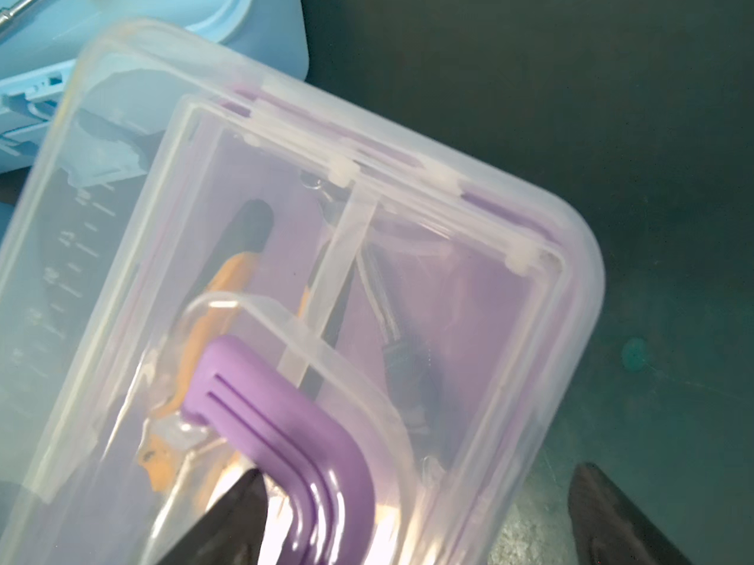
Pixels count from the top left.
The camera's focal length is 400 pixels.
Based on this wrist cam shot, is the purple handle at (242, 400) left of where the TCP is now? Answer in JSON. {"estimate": true}
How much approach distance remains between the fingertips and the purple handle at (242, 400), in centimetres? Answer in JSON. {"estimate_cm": 0.7}
